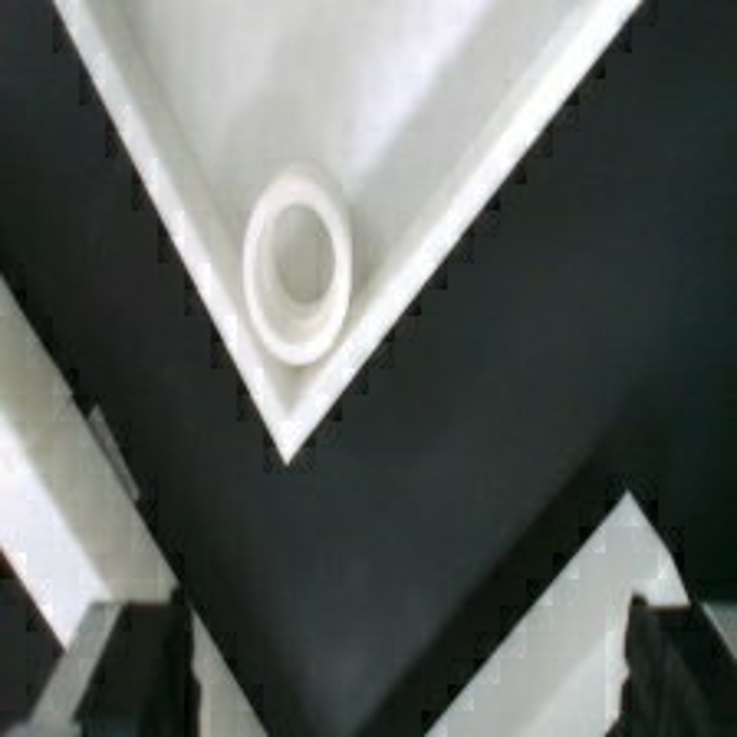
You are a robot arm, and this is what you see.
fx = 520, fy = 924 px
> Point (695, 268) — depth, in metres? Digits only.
0.191
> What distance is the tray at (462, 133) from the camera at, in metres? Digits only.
0.179
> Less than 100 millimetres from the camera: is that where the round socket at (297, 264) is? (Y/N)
N.
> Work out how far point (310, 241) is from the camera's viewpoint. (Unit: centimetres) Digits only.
18.2
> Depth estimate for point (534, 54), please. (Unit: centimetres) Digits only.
17.5
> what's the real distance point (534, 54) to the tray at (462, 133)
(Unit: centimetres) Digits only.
2.8
